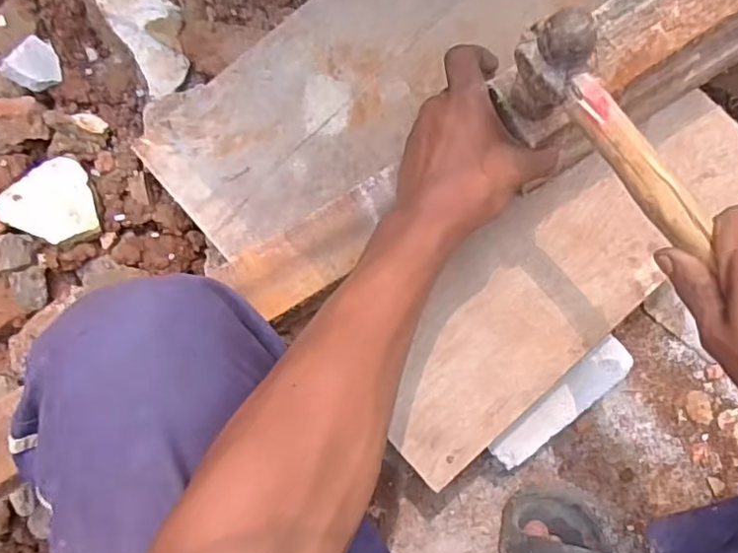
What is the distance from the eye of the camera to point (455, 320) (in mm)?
513

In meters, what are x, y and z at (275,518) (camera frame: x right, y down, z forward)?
(-0.039, 0.104, 0.261)

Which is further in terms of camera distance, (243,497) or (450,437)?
(450,437)

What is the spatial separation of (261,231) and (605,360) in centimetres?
33.3

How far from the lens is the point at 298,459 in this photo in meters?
0.277

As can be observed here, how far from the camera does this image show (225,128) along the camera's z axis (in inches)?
22.22

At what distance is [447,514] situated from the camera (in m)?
0.661

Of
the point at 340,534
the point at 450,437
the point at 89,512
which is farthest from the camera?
the point at 450,437

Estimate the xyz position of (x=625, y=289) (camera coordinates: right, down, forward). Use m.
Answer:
(0.215, 0.012, 0.506)

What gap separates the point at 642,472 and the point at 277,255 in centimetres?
46.0

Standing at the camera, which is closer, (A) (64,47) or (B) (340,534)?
(B) (340,534)

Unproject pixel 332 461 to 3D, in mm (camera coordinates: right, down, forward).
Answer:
(-17, 88, 287)

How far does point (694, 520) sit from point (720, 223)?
1.059 ft

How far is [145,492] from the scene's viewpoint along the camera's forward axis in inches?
11.89

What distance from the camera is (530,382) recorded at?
499mm

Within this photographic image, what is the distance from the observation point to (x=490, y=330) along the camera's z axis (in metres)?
0.510

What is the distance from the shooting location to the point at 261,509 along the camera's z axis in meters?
0.260

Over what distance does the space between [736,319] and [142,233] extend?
1.820ft

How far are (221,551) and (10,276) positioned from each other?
0.501 m

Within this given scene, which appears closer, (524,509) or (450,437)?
(450,437)

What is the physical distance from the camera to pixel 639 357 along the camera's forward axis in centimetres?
64.6

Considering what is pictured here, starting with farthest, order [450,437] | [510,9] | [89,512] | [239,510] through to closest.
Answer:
[510,9] → [450,437] → [89,512] → [239,510]

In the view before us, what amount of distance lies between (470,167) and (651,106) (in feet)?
0.674
